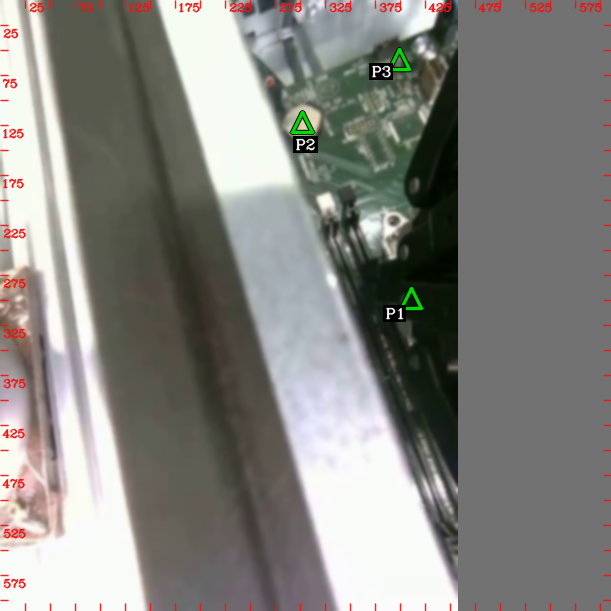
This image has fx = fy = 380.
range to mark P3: 20 cm
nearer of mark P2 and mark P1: mark P1
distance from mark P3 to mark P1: 16 cm
